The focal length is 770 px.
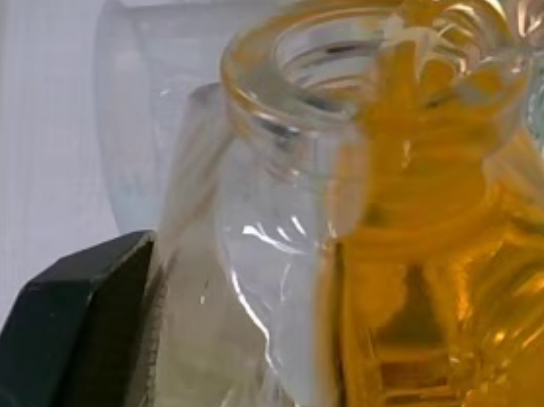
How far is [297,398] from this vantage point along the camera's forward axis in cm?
7.6

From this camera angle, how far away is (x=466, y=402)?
0.075m

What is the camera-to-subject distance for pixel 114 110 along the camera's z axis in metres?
0.496

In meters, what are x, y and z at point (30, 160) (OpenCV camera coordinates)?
(-0.228, -0.041, 0.729)

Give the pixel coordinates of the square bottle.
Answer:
[449,345]

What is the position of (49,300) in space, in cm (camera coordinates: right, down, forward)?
(-2.1, 0.9, 7.4)

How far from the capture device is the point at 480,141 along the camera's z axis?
0.085 metres

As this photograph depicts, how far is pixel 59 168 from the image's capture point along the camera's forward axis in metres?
0.728

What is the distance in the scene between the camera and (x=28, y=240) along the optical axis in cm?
72.0

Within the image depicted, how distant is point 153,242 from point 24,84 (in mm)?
690

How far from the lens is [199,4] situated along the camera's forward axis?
0.506m

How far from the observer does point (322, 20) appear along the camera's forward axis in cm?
9.3
